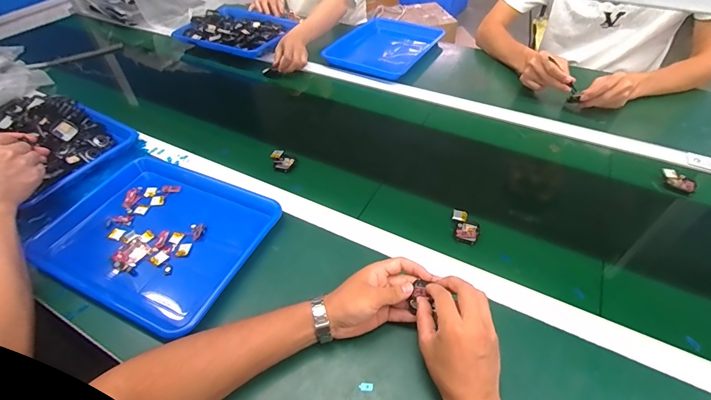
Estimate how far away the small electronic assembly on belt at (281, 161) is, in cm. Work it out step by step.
Edges: (270, 158), (295, 158)
True size ≈ 4.8 cm
Size in pixels = 295 − 270 = 25 px
Focal length ≈ 360 px
Depth = focal length × true size ÷ size in pixels = 360 × 4.8 ÷ 25 = 69.1 cm
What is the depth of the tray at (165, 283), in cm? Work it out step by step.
Edges: (49, 223), (207, 313)
True size ≈ 29.2 cm
Size in pixels = √((207 − 49)² + (313 − 223)²) = 182 px
Depth = focal length × true size ÷ size in pixels = 360 × 29.2 ÷ 182 = 57.8 cm
